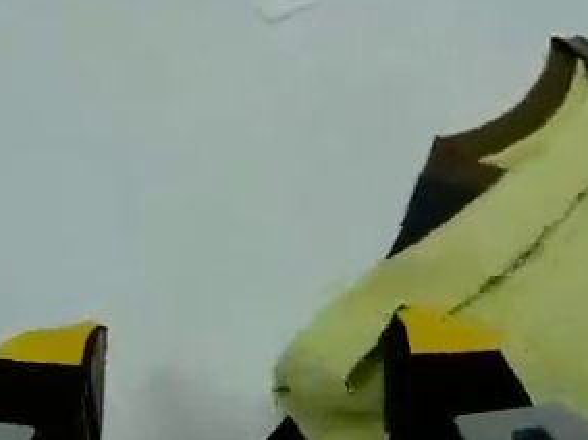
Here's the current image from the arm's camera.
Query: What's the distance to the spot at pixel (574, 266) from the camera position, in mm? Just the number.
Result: 148
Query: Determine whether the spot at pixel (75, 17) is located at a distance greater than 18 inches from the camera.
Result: No.
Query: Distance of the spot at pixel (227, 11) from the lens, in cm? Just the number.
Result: 26.4
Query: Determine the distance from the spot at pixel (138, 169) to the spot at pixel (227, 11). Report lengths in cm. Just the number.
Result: 13.4
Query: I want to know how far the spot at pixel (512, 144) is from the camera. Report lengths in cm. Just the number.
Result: 18.3
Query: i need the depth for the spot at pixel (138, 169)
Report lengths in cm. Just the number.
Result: 19.9
